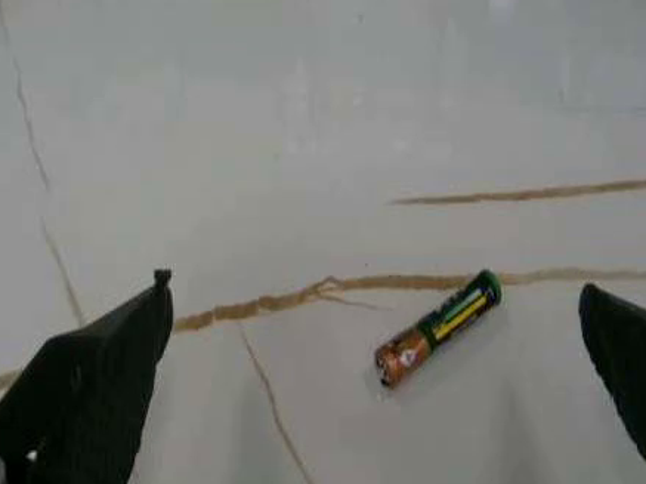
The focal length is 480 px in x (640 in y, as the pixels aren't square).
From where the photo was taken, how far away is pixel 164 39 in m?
0.23

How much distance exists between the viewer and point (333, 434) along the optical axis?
129 mm

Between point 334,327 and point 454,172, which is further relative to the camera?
point 454,172

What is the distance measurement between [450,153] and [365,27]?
0.244 ft

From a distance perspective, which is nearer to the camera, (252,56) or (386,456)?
(386,456)

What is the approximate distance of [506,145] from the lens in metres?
0.18

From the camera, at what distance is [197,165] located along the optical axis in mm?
186

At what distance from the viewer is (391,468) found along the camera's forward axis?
4.85 inches

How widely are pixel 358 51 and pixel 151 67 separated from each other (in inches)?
3.70

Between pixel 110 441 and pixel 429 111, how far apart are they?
0.15 metres

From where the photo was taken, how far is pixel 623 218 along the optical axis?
0.538 ft

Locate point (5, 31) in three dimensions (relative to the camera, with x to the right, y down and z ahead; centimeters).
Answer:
(-15.8, -7.8, 24.2)

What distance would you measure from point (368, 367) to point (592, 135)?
0.389ft

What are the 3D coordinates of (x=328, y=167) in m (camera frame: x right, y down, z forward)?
(0.003, -0.021, 0.183)

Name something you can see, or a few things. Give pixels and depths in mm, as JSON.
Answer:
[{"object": "green-and-orange battery", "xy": [435, 329], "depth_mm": 140}]

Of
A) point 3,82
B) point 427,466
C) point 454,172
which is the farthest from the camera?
point 3,82

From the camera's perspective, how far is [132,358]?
0.314ft

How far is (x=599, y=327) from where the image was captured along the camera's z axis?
107 mm
